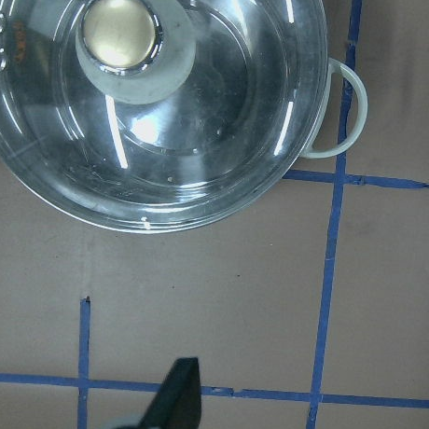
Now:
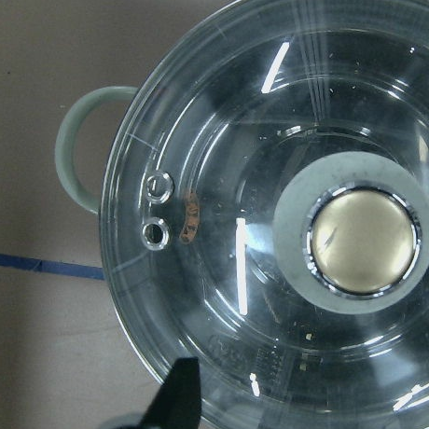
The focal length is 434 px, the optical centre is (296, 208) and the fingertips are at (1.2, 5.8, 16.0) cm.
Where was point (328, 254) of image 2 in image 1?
[92, 35]
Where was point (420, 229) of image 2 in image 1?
[163, 34]
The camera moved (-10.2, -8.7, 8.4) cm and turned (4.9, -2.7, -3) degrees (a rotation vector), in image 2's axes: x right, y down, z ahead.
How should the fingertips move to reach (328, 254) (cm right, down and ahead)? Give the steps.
Same point in image 1: (92, 35)
Lens distortion: small
Corrected for the turn = (92, 35) rotated by (-4.9, 2.7, 3) degrees = (130, 70)
Disparity in x = 130 - 328 = -198 px
Pixels from centre = 130 - 296 = -166 px
Depth = (focal length · move right - pixels from centre · move ahead) / disparity = (434 · (-10.2) - (-166) · 8.4) / (-198) = (-4426.8 - (-1394.4)) / (-198) = -3032.4 / (-198) = 15.3 cm
Right of the camera = (x - centre x) · depth / focal length = (328 - 296) · 15.3 / 434 = 1.1 cm
Down from the camera = (y - centre y) · depth / focal length = (254 - 208) · 15.3 / 434 = 1.6 cm
From the fingertips = (right, down, depth) - fingertips = (1.1, 1.6, 15.3) - (1.2, 5.8, 16.0) = (-0.1, -4.2, -0.7) cm
Between the fingers? no
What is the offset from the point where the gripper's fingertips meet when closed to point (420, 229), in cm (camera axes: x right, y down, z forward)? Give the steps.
Same point in image 1: (163, 34)
Lens distortion: small
Corrected for the turn = (163, 34) rotated by (-4.9, 2.7, 3) degrees = (197, 72)
Disparity in x = 197 - 420 = -223 px
Pixels from centre = 197 - 296 = -99 px
Depth = (focal length · move right - pixels from centre · move ahead) / disparity = (434 · (-10.2) - (-99) · 8.4) / (-223) = (-4426.8 - (-831.6)) / (-223) = -3595.2 / (-223) = 16.1 cm
Right of the camera = (x - centre x) · depth / focal length = (420 - 296) · 16.1 / 434 = 4.6 cm
Down from the camera = (y - centre y) · depth / focal length = (229 - 208) · 16.1 / 434 = 0.8 cm
From the fingertips = (right, down, depth) - fingertips = (4.6, 0.8, 16.1) - (1.2, 5.8, 16.0) = (3.4, -5.0, 0.1) cm
Between the fingers? no
